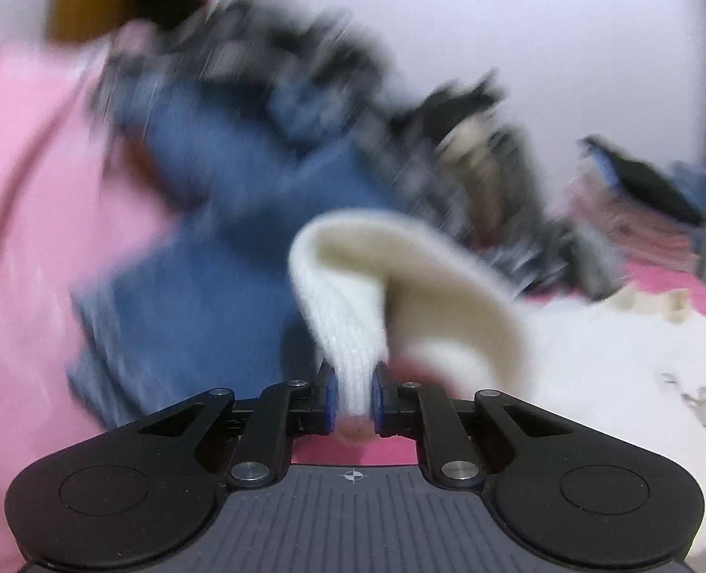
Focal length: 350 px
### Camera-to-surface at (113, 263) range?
17.8 cm

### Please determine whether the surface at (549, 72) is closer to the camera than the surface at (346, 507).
no

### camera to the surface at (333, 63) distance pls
30.0 cm

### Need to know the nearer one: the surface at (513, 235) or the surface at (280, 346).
the surface at (280, 346)

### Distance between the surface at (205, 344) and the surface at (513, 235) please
44.6 cm

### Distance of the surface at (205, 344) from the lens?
18.4 cm

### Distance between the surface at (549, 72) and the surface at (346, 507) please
172.6 cm

